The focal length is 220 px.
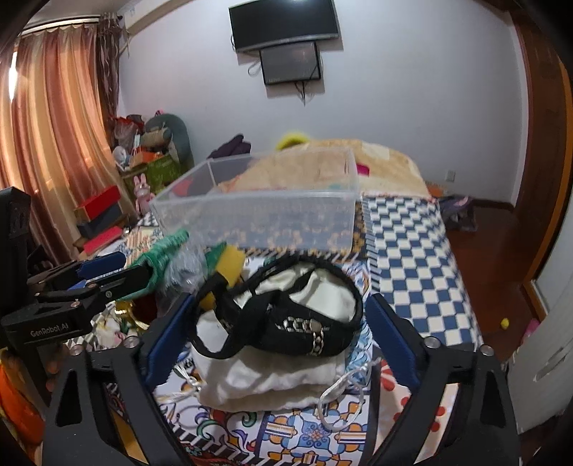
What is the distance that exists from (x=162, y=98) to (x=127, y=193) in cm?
90.2

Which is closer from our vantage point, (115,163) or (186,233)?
(186,233)

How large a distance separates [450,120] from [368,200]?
1.616 meters

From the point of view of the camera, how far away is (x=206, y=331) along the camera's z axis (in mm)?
146

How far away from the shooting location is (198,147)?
5.638 ft

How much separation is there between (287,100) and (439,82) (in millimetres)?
1167

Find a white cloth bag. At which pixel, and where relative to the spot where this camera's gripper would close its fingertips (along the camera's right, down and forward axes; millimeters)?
(279, 376), offset (-2, 43, -20)

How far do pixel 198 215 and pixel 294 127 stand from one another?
1474mm

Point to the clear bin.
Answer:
(257, 215)

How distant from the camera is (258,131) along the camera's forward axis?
155.7 centimetres

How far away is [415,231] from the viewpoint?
9.36 inches

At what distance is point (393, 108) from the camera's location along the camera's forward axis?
3.984 feet

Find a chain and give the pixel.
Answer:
[287, 322]

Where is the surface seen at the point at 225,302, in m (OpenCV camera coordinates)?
(-0.029, 0.034, 0.112)

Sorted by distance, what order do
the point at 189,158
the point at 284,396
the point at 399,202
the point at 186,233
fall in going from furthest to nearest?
the point at 189,158, the point at 399,202, the point at 186,233, the point at 284,396

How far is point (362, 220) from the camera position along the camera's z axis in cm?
27.7

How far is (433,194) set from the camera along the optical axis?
120.1 centimetres

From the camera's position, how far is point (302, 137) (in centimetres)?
150.4

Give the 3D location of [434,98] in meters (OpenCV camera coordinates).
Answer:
(1.114, -1.001, 1.062)

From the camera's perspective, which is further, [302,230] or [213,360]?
[302,230]

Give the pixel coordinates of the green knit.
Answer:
(163, 253)
